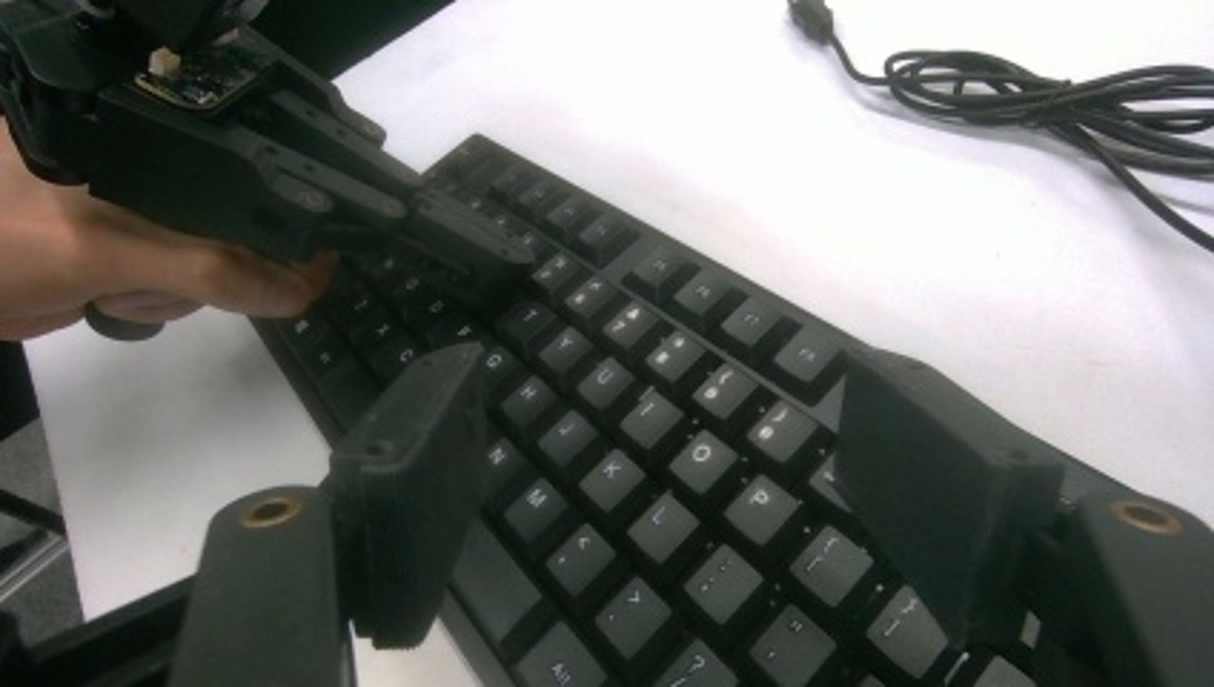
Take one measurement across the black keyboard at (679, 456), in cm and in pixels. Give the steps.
Physical size: about 12.2 cm
Edge pixels: (445, 608), (842, 351)
Apparent size = sqrt((842 - 445)^2 + (608 - 351)^2) = 473 px
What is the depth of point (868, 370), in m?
0.090
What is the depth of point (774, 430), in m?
0.155
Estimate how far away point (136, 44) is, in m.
0.164
